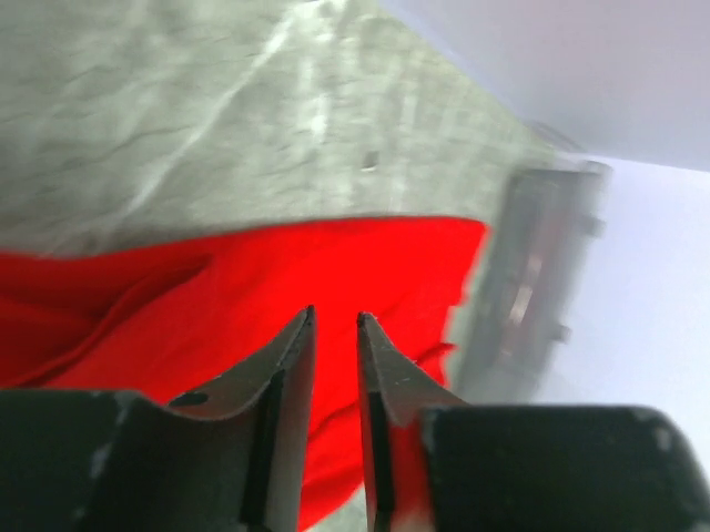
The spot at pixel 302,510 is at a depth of 33 cm.
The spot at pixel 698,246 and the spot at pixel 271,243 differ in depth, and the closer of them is the spot at pixel 271,243.
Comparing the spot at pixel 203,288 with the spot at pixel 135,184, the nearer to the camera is the spot at pixel 135,184.
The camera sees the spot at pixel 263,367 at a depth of 9 cm.
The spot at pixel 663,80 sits 31 cm from the camera.
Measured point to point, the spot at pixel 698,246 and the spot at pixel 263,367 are 84 cm apart.
